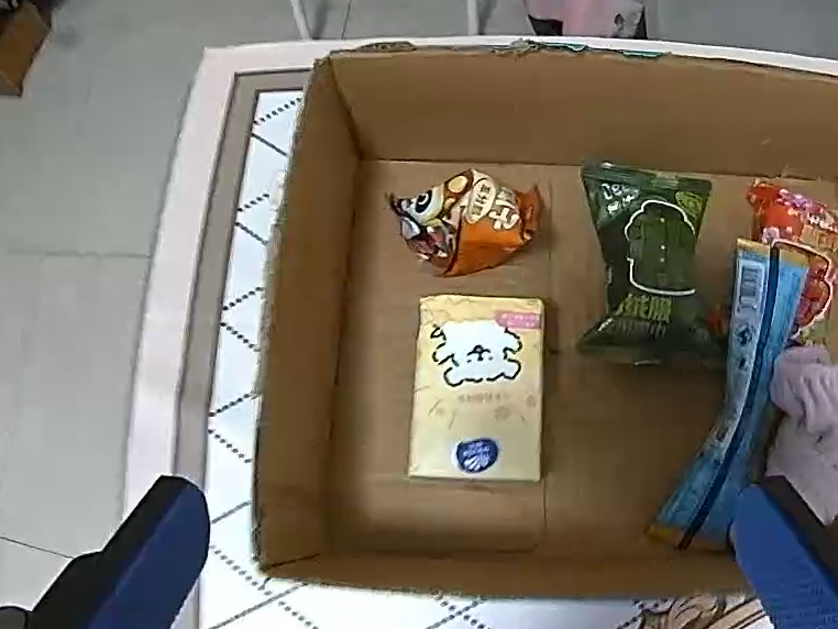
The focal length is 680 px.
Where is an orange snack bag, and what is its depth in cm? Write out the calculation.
Location: (475, 222)
Endpoints: (455, 174), (488, 269)
Span in the image = sqrt((488 - 455)^2 + (269 - 174)^2) = 101 px
True span ≈ 5.5 cm
Depth = focal length * true span / span in the image = 680 * 5.5 / 101 = 37.0 cm
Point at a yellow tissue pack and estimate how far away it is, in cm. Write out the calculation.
Location: (477, 393)
Endpoints: (473, 482), (478, 295)
Span in the image = sqrt((478 - 473)^2 + (482 - 295)^2) = 187 px
True span ≈ 9.3 cm
Depth = focal length * true span / span in the image = 680 * 9.3 / 187 = 33.8 cm
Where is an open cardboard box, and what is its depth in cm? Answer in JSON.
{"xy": [299, 310], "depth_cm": 31.6}
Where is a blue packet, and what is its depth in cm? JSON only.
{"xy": [734, 398], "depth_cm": 33.1}
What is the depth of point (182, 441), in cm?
37.8
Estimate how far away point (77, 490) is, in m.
1.061
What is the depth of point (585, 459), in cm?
36.0
